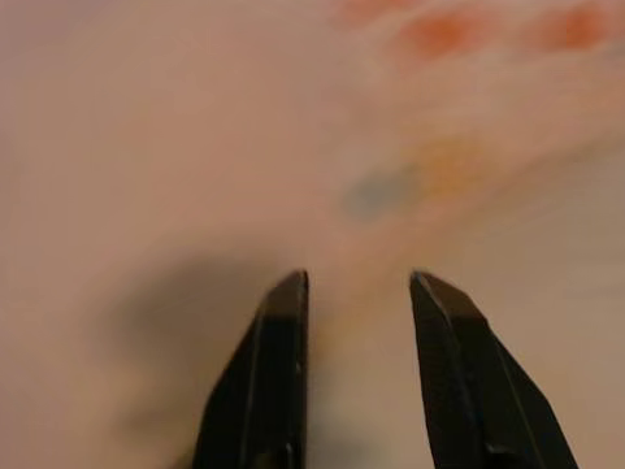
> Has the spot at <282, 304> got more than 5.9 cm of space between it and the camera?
Yes.
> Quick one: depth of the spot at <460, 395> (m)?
Around 0.08 m.
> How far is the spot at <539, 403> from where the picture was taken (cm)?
Around 8 cm.
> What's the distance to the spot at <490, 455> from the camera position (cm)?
Around 7 cm.
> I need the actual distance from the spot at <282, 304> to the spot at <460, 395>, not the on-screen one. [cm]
Around 3 cm.
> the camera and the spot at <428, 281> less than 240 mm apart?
Yes.
